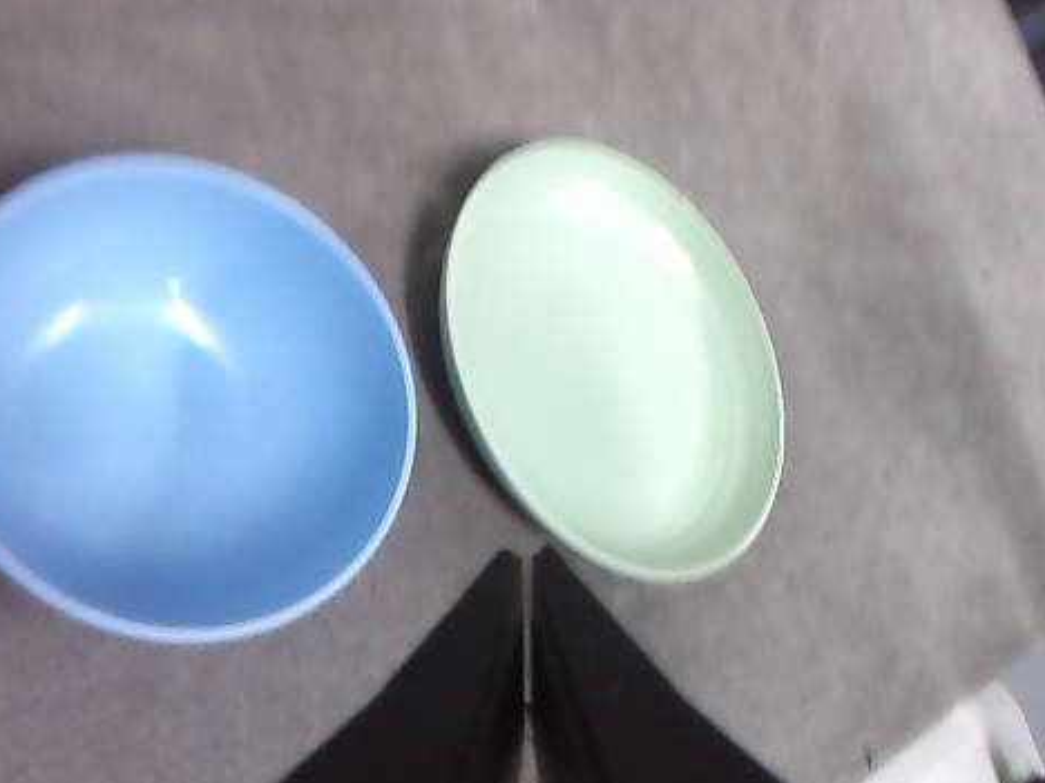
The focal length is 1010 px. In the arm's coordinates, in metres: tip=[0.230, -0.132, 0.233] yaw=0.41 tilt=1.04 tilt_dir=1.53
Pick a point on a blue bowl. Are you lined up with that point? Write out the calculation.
Blue bowl: pixel (166, 411)
Spot straight below the gripper: (51, 778)
Offset right in the image ≈ 0.007 m
Offset up in the image ≈ 0.106 m
Image right, in the arm's axes = (cos(yaw), sin(yaw)) = (cos(0.41), sin(0.41)) = (0.917, 0.399)
Image up, in the arm's axes = (-sin(yaw), cos(yaw)) = (-0.399, 0.917)
Move = offset right × image right + offset up × image up = 0.007 × (0.917, 0.399) + 0.106 × (-0.399, 0.917) = (-0.036, 0.100) m
Target = tip + move = (0.230, -0.132) + (-0.036, 0.100) = (0.194, -0.032) m
Distance to move = √((-0.036)² + 0.100²) = 0.106 m
Lined up (within 0.02 m)? 0.106 ≥ 0.02, so no
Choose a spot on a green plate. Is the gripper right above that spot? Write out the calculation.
Green plate: pixel (604, 324)
Spot straight below the gripper: (51, 778)
Offset right in the image ≈ 0.191 m
Offset up in the image ≈ 0.205 m
Image right, in the arm's axes = (cos(yaw), sin(yaw)) = (cos(0.41), sin(0.41)) = (0.917, 0.399)
Image up, in the arm's axes = (-sin(yaw), cos(yaw)) = (-0.399, 0.917)
Move = offset right × image right + offset up × image up = 0.191 × (0.917, 0.399) + 0.205 × (-0.399, 0.917) = (0.093, 0.264) m
Target = tip + move = (0.230, -0.132) + (0.093, 0.264) = (0.323, 0.132) m
Distance to move = √(0.093² + 0.264²) = 0.280 m
Lined up (within 0.02 m)? 0.280 ≥ 0.02, so no
